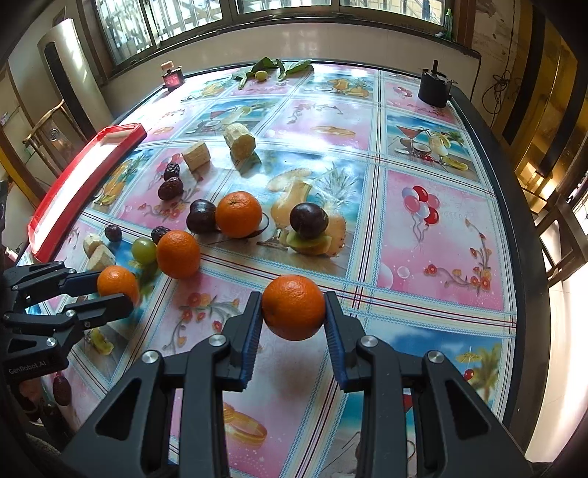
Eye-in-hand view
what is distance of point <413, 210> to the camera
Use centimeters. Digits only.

17.9

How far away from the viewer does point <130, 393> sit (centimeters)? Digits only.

4.7

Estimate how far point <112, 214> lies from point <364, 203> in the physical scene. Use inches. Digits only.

11.6

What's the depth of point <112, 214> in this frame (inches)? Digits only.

8.7

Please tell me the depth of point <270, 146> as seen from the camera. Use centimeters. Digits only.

24.2

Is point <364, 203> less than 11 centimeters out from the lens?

no

